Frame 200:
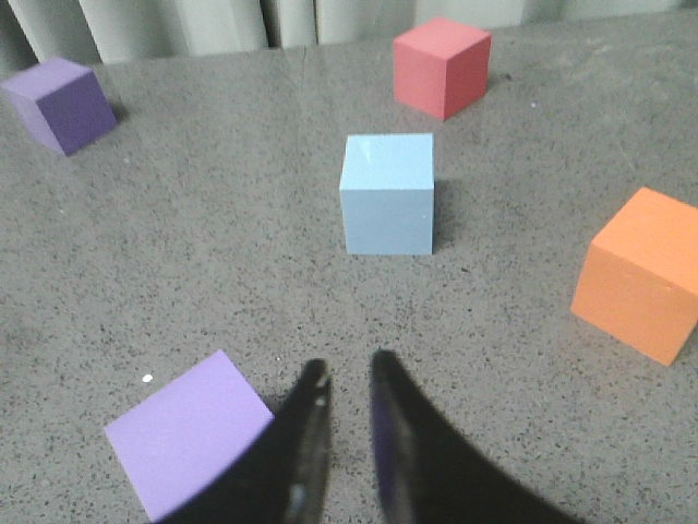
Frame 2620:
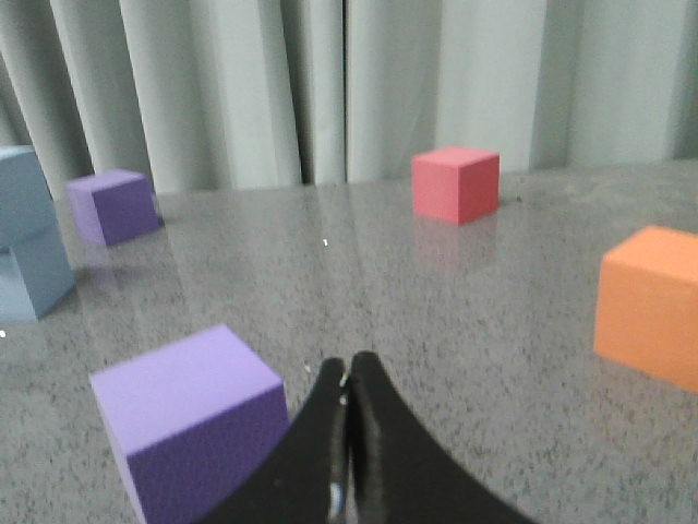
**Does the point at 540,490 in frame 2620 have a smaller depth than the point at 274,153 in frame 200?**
Yep

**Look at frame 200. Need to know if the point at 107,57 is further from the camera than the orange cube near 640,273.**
Yep

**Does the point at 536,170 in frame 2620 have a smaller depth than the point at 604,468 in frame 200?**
Nope

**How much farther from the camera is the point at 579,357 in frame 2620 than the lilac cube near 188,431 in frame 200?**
7.5cm

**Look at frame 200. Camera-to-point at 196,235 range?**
Approx. 41.1cm

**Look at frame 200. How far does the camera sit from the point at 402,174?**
Approx. 34.6cm

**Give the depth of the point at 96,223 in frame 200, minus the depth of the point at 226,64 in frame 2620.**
-23.2cm

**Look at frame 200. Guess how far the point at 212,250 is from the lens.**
Approx. 39.8cm

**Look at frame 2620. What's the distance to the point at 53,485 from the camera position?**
Approx. 25.3cm

